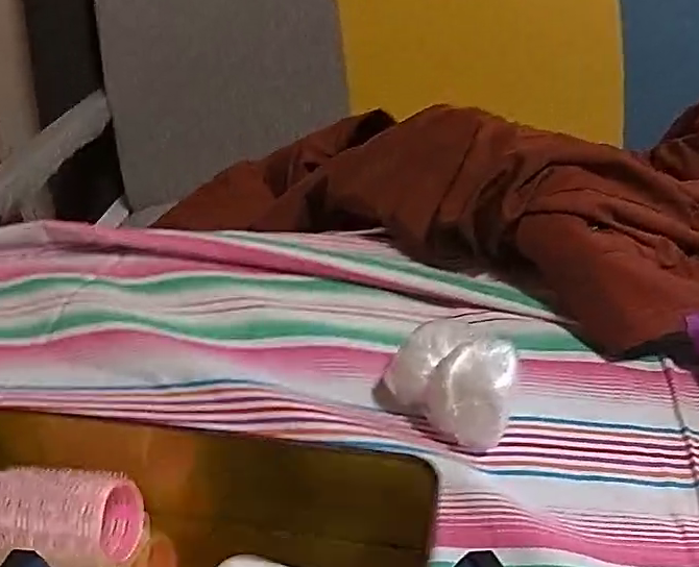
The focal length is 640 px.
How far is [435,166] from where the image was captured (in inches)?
15.00

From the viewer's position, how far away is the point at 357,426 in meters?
0.263

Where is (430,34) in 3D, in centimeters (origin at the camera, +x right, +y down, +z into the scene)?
(11.6, -33.5, 81.3)

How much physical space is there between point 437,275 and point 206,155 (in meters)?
0.665

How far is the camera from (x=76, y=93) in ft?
3.316

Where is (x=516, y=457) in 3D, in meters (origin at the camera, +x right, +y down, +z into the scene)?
(0.069, 0.068, 0.246)

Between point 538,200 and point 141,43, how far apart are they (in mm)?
768

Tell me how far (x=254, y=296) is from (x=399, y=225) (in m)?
0.095

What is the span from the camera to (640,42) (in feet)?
2.490

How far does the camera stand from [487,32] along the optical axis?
798mm

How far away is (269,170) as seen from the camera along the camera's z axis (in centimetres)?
66.9

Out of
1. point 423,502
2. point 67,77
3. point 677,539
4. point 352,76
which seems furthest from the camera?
point 67,77

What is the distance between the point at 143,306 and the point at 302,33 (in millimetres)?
601

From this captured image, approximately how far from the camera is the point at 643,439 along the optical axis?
0.813ft

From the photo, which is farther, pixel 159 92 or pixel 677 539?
pixel 159 92

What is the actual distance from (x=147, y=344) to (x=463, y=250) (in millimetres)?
181

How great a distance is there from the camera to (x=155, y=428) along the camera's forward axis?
0.209 metres

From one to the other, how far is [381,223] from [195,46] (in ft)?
2.040

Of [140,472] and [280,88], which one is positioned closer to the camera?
[140,472]

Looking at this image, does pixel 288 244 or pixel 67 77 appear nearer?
pixel 288 244

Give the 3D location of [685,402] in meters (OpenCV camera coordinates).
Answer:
(0.157, 0.048, 0.263)

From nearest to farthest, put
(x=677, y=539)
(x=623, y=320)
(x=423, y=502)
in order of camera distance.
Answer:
(x=423, y=502) → (x=677, y=539) → (x=623, y=320)

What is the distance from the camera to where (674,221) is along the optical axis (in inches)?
12.84
